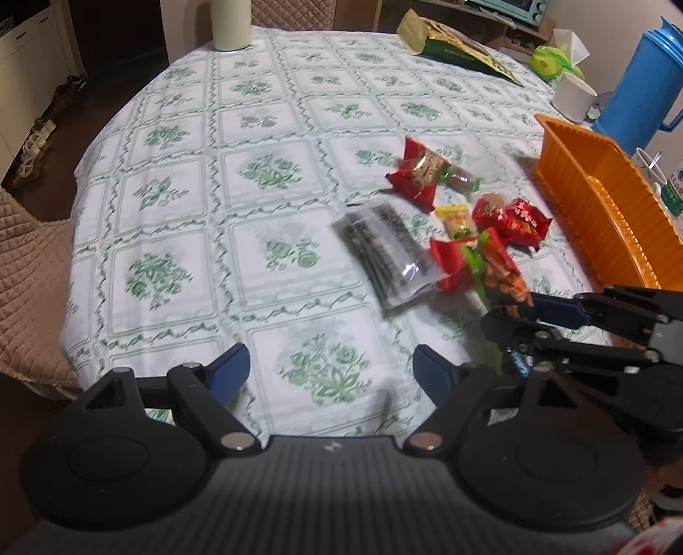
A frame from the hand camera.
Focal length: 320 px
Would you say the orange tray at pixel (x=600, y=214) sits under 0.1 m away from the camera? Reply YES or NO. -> NO
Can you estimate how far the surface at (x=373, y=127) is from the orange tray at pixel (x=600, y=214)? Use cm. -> Estimated: 25.5 cm.
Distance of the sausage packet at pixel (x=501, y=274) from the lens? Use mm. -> The camera is 178 mm from the sausage packet at pixel (x=501, y=274).
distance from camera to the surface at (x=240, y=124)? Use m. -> It's roughly 0.298 m from the lens.
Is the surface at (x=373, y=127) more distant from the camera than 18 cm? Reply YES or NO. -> YES
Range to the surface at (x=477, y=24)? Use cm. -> It's 96.2 cm away.
